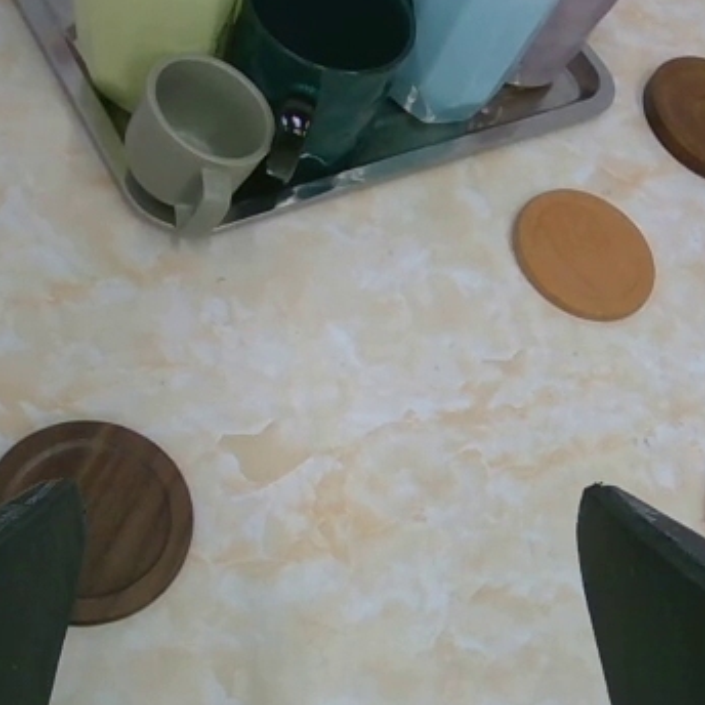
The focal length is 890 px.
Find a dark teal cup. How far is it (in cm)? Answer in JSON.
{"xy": [324, 29], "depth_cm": 47.8}
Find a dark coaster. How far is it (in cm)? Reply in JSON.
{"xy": [89, 453], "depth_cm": 38.8}
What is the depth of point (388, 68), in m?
0.43
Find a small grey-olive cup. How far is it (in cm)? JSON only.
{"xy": [179, 158], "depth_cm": 41.1}
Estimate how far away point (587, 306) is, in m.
0.51
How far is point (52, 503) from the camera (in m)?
0.13
